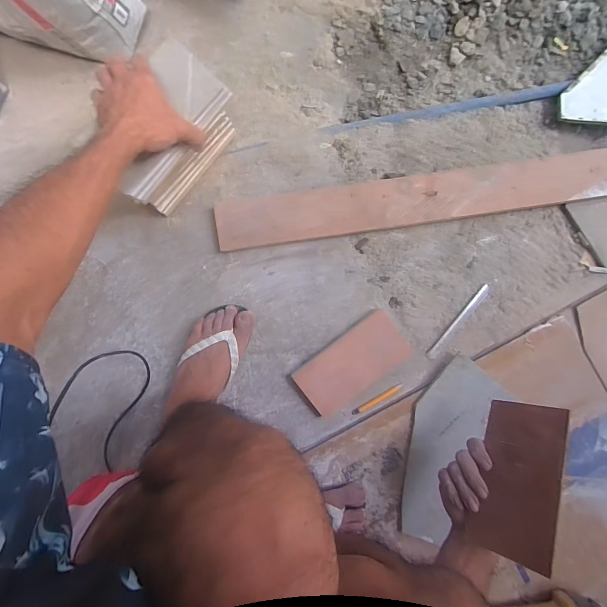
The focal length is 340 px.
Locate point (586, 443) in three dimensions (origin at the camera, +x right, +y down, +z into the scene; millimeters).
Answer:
(523, 258, 636)

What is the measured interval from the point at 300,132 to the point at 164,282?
1.252 ft

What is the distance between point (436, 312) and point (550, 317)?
202mm

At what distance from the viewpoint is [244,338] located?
23.56 inches

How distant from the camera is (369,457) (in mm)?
627

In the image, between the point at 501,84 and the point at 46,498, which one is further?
the point at 501,84

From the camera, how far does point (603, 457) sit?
0.630 meters

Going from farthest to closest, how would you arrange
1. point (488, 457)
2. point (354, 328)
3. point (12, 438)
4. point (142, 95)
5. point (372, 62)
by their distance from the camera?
point (372, 62) > point (354, 328) > point (488, 457) > point (142, 95) > point (12, 438)

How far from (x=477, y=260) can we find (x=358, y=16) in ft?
1.745

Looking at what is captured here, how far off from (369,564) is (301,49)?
0.810 m

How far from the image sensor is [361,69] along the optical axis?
0.679 metres

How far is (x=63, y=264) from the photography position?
31.9 cm

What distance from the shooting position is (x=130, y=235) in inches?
25.19

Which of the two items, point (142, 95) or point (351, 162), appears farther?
point (351, 162)

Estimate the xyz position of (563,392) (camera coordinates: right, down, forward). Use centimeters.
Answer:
(47.9, 16.3, 63.3)

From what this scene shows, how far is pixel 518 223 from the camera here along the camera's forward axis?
25.86 inches

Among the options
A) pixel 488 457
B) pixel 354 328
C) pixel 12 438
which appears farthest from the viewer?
pixel 354 328

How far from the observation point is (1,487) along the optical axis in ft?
0.583

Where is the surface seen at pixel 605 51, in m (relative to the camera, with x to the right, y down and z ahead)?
(0.574, -0.478, 0.654)

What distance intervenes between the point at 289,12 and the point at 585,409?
93.5cm

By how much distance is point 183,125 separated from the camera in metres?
0.447

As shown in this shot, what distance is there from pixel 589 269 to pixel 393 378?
0.434 metres

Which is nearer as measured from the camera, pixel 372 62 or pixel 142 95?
pixel 142 95
